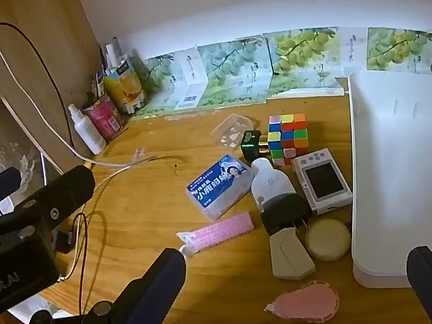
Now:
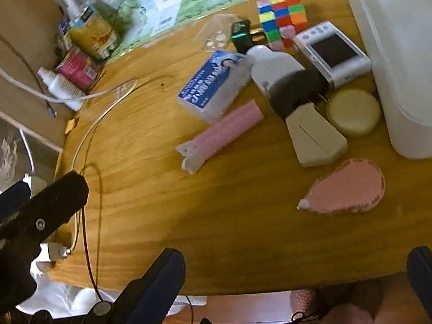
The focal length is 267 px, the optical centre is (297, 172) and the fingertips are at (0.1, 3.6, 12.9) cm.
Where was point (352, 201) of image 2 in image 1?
[308, 314]
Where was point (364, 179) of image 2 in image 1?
[321, 299]
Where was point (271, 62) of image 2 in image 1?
[270, 180]
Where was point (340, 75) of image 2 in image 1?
[323, 206]
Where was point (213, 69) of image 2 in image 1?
[220, 172]
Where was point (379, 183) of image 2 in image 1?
[333, 304]
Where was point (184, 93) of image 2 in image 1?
[192, 187]
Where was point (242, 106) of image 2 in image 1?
[237, 214]
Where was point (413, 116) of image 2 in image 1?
[361, 266]
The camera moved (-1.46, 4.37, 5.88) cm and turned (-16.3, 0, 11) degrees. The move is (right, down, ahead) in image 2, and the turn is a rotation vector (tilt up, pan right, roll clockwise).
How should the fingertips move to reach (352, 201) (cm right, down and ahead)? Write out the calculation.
Same point in image 1: (308, 314)
Lens distortion: too large to triangulate
Estimated depth ≈ 22.4 cm
Right of the camera = (x - centre x) × depth / focal length = (352 - 297) × 22.4 / 267 = 4.6 cm
Down from the camera = (y - centre y) × depth / focal length = (201 - 172) × 22.4 / 267 = 2.4 cm
Offset = (right, down, depth) - fingertips = (4.6, 2.4, 22.4) - (0.1, 3.6, 12.9) = (4.5, -1.2, 9.5) cm
Between the fingers? no
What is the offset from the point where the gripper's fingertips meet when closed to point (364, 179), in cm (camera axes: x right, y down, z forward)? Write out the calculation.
Same point in image 1: (321, 299)
Lens distortion: too large to triangulate
Estimated depth ≈ 22.9 cm
Right of the camera ≈ 5.9 cm
Down from the camera ≈ 0.6 cm
Offset = (right, down, depth) - fingertips = (5.9, 0.6, 22.9) - (0.1, 3.6, 12.9) = (5.8, -3.0, 10.0) cm
Between the fingers? no
